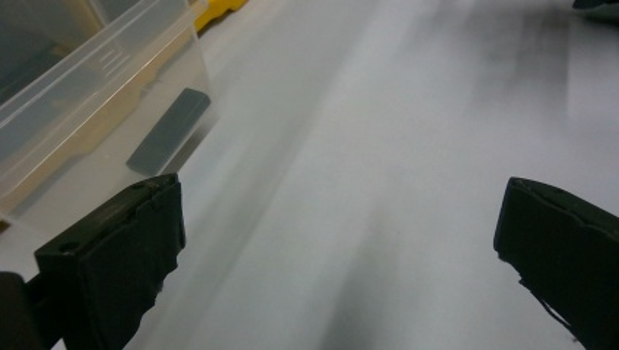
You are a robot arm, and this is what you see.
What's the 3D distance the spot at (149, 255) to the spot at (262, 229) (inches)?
It comes to 4.4 in.
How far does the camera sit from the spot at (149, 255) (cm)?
I'd estimate 7.1 cm.
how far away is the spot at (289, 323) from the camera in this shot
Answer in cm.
Maybe 15.5 cm.
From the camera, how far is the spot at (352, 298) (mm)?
162 mm from the camera.
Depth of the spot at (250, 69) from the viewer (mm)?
I'd say 258 mm.
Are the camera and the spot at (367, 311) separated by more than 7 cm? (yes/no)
Yes
